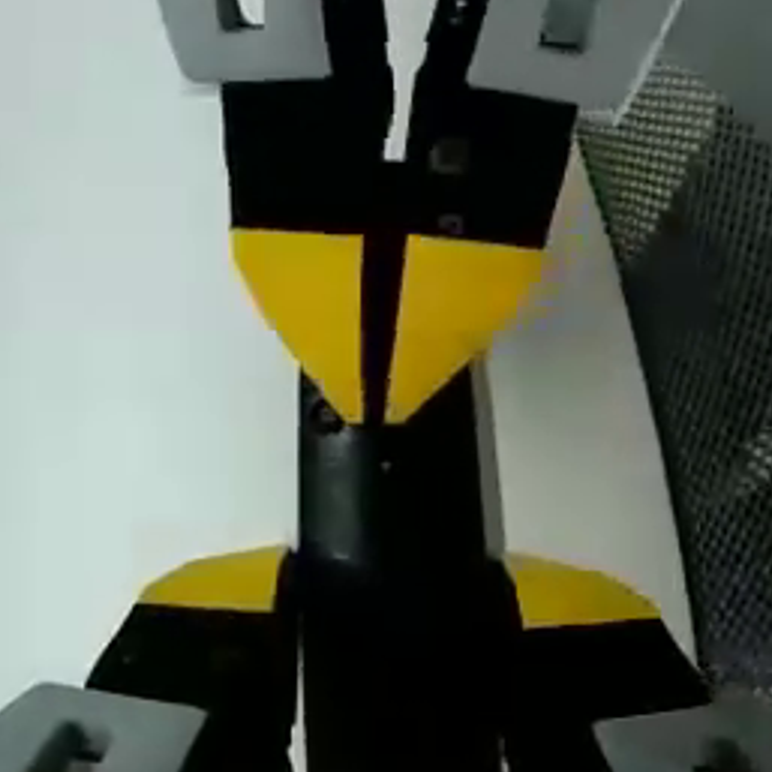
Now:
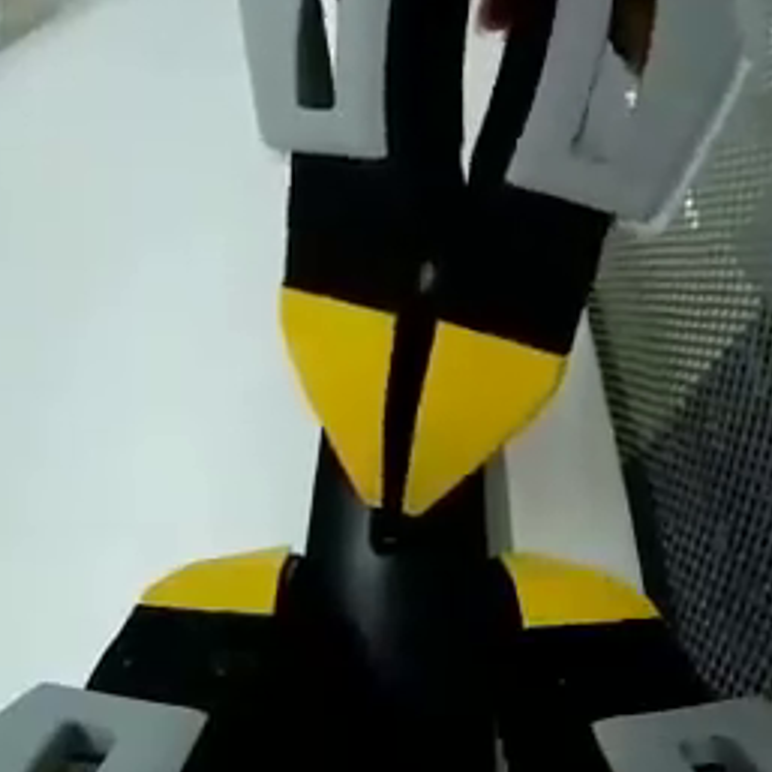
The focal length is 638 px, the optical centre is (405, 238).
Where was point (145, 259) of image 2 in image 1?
[95, 172]
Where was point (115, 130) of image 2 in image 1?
[37, 4]
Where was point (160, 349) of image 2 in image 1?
[133, 290]
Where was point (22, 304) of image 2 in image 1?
out of view
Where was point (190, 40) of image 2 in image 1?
out of view
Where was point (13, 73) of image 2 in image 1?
out of view
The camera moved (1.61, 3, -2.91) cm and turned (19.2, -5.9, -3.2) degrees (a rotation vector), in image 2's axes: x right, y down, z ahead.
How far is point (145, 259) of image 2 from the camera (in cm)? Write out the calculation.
Match in image 1: (95, 172)
Lens distortion: too large to triangulate
Depth by eye ≈ 22.1 cm
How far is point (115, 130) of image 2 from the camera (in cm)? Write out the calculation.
Match in image 1: (37, 4)
Lens distortion: too large to triangulate
Depth by eye ≈ 30.9 cm
